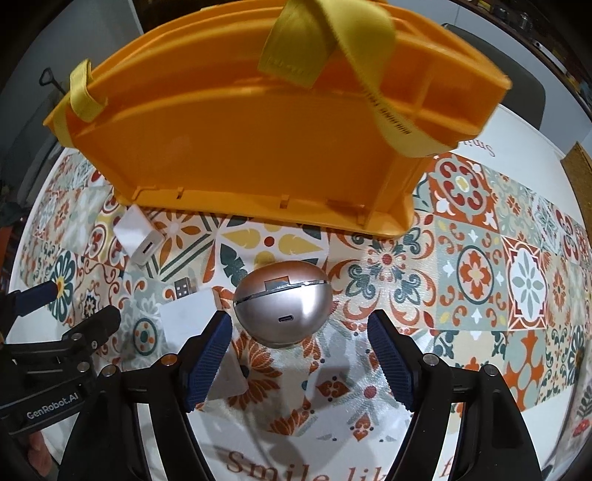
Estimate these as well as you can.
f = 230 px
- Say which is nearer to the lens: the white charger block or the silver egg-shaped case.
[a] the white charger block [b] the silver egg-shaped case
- b
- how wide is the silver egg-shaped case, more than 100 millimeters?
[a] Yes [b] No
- b
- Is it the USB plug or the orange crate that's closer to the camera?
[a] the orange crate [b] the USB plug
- a
